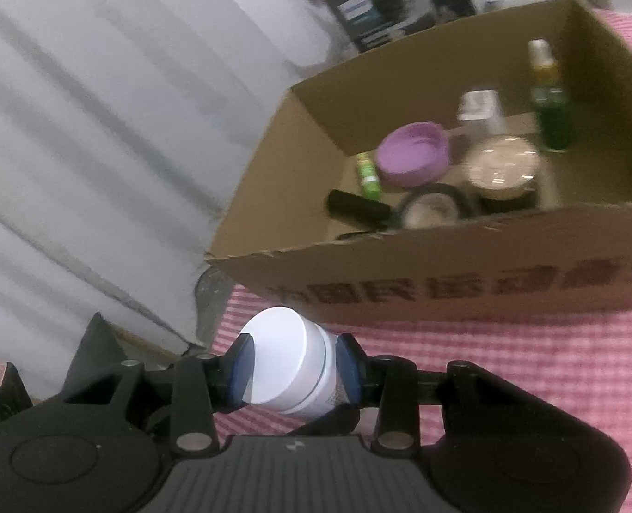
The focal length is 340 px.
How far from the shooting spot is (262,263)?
8.18 inches

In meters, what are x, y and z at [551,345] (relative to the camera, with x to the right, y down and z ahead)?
(0.145, 0.054, 0.171)

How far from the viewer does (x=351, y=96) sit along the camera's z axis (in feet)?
1.05

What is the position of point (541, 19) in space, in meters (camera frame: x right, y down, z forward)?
(0.186, -0.192, 0.185)

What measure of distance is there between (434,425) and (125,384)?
18.0cm

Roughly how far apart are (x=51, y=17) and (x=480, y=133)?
1.29 meters

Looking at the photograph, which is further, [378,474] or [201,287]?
[201,287]

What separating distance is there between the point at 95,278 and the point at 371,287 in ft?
3.21

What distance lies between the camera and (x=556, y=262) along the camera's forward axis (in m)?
0.13

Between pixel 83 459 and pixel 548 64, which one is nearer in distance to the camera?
pixel 83 459

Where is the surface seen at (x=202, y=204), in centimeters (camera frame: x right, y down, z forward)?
(-43.0, -19.9, 125.8)

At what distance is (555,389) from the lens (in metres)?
0.16

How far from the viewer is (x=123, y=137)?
0.98 m

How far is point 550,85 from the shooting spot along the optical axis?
190 mm

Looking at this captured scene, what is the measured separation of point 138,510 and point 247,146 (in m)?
1.36

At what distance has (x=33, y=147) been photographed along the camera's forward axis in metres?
0.74

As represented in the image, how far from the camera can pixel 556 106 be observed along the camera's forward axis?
0.20 metres

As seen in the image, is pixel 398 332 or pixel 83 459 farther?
pixel 398 332

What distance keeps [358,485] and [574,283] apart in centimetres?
16.2

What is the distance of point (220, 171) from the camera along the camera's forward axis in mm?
1262

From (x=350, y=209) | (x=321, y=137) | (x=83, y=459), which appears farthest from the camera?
(x=321, y=137)

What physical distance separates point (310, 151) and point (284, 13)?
4.211ft

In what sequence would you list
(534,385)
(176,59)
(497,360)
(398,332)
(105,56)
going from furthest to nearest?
(176,59), (105,56), (398,332), (497,360), (534,385)
